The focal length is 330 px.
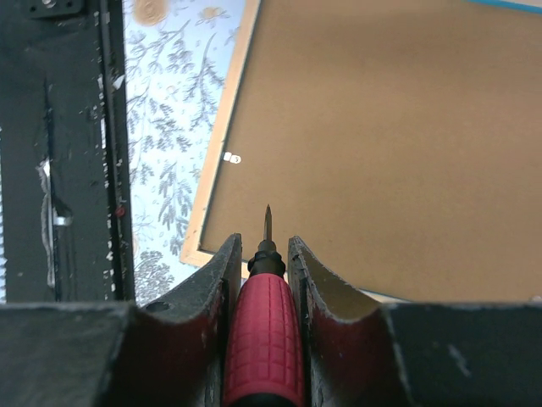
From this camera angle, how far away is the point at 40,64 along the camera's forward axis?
1.167ft

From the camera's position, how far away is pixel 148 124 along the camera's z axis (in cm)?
35.0

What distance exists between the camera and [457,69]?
0.330 metres

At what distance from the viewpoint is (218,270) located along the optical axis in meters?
0.101

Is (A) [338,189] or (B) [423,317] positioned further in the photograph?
(A) [338,189]

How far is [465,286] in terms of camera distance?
0.312 meters

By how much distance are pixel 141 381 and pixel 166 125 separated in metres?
0.339

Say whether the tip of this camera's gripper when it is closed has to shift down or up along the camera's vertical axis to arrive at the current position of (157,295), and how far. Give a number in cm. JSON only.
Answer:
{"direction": "down", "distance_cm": 7.4}

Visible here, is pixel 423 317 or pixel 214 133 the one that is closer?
pixel 423 317

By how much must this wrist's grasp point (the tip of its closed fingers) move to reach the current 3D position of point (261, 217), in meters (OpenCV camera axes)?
(-0.006, -0.005, 0.177)

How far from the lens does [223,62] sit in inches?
13.86

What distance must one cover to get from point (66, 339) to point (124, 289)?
34.0 cm

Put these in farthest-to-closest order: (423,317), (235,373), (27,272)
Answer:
(27,272)
(235,373)
(423,317)

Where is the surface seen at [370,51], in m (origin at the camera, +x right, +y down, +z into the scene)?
(0.104, -0.158, 0.340)

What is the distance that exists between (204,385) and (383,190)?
28.7 cm

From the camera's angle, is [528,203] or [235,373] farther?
[528,203]

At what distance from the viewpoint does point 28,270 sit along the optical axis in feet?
1.106

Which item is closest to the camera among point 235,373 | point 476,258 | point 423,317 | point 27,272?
point 423,317

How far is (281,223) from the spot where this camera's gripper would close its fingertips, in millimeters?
176

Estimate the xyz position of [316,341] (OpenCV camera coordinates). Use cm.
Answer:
(0.9, 2.7, 6.5)

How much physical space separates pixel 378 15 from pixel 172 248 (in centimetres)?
32.3

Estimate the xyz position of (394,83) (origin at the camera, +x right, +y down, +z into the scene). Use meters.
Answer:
(0.125, -0.122, 0.332)

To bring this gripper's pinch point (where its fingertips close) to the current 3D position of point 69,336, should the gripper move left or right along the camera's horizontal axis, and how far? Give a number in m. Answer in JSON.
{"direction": "left", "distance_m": 0.018}

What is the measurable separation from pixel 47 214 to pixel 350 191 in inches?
12.23

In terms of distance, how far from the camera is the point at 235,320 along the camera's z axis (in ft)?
0.328

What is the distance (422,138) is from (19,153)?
416 millimetres

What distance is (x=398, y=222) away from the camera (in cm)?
32.0
